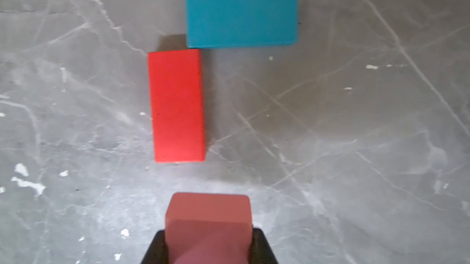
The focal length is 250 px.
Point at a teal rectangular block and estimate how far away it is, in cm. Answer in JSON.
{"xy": [242, 16], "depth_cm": 13.9}
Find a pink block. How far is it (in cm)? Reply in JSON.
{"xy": [209, 226], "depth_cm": 8.2}
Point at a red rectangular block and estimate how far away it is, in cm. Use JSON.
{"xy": [174, 67], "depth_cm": 14.4}
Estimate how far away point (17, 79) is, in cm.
16.9
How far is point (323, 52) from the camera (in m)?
0.151
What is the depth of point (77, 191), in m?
0.173
